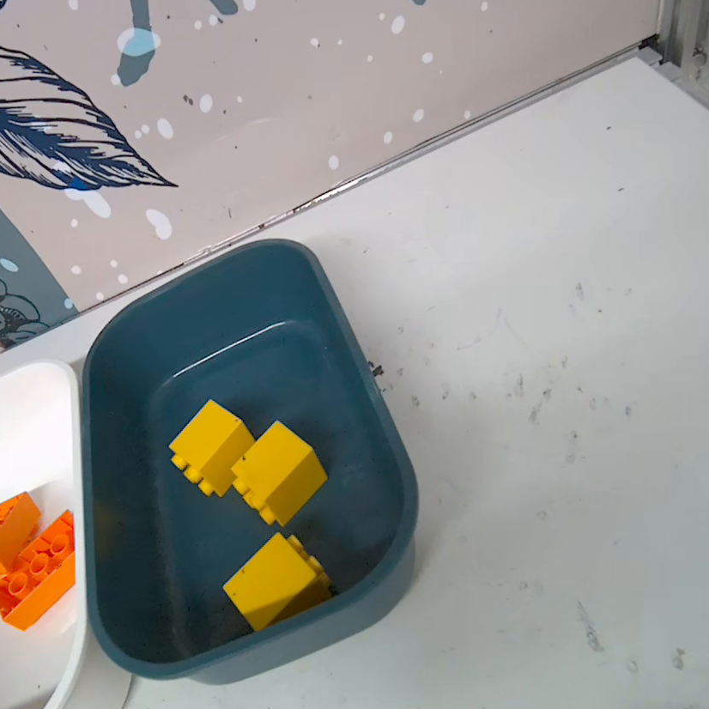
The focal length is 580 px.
### With the orange brick at [9, 523] as the goal, is the required motion of the yellow brick at [278, 473] to the left or to the right in the image?
a) left b) right
a)

### Does the width of the yellow brick at [278, 473] exceed 2 centimetres?
a) Yes b) No
a)

